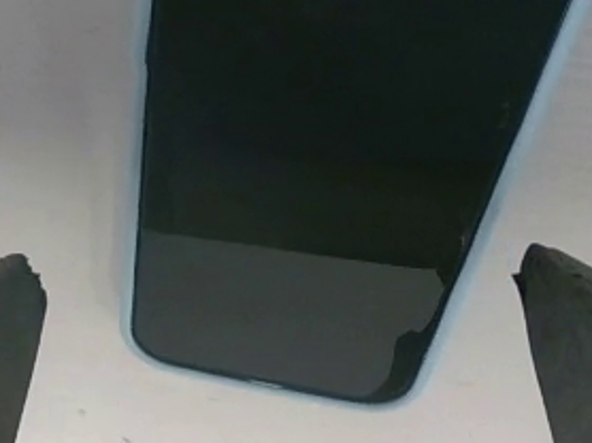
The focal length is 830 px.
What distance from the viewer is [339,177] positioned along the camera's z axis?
0.537 ft

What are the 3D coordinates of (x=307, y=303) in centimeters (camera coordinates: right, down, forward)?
(0.3, 1.8, 18.9)

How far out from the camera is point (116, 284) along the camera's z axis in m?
0.206

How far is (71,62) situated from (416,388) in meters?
0.112

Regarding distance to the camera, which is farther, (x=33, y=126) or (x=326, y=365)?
(x=326, y=365)

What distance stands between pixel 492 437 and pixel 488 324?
46mm

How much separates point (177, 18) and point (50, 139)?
1.97 inches

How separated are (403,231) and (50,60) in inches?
3.13

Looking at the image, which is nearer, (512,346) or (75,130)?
(75,130)

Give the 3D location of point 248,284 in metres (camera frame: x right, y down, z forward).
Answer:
(-0.011, 0.014, 0.187)

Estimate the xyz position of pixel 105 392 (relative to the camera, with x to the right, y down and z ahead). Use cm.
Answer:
(-5.4, 4.8, 23.7)

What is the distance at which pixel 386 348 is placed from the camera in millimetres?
196

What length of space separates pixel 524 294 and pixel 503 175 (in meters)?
0.024

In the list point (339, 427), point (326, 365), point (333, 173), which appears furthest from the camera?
point (339, 427)

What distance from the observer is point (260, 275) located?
185 mm

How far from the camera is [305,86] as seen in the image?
151mm

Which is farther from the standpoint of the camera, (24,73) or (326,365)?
(326,365)

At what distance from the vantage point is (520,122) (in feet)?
0.499

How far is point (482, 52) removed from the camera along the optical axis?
0.467ft

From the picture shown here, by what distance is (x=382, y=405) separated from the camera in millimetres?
212

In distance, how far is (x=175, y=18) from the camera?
0.476ft

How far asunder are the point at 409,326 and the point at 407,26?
76mm

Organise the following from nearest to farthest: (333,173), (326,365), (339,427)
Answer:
(333,173) < (326,365) < (339,427)
